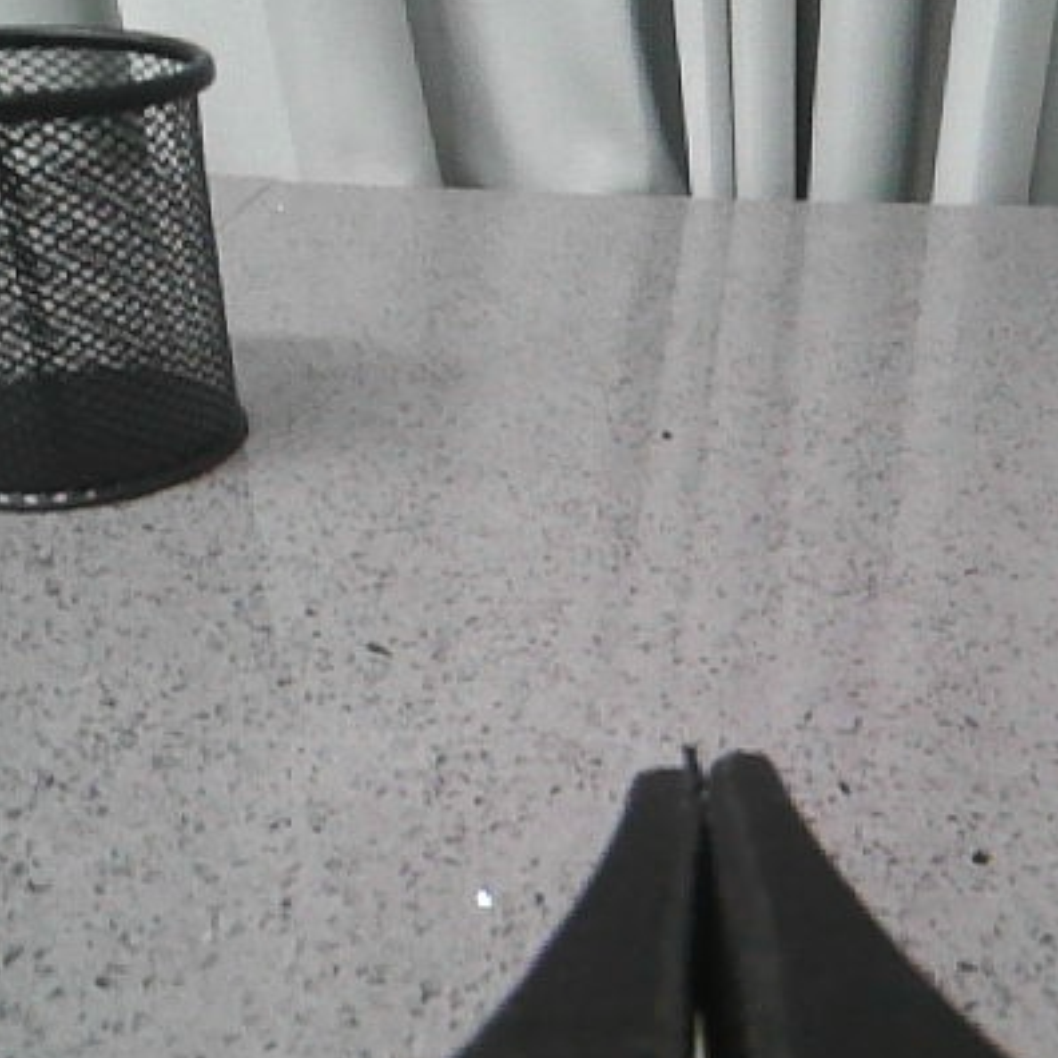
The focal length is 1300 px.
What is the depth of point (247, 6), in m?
0.563
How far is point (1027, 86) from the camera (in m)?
0.587
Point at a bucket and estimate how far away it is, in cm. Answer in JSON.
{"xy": [41, 265], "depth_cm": 29.1}
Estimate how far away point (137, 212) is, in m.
0.297
